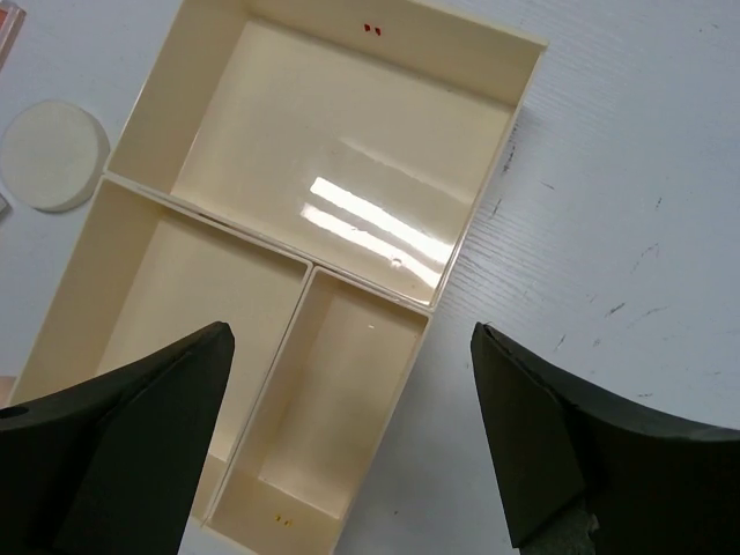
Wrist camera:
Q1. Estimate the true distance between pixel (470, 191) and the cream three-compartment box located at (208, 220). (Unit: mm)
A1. 176 mm

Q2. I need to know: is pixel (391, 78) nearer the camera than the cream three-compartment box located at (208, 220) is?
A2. No

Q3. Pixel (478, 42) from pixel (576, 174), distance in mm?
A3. 114 mm

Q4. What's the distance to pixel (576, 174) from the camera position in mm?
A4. 315 mm

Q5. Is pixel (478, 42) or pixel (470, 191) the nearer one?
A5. Pixel (478, 42)

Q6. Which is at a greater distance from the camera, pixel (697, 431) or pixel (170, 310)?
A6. Pixel (170, 310)

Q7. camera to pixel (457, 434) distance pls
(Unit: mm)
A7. 314 mm

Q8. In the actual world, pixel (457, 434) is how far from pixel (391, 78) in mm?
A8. 261 mm

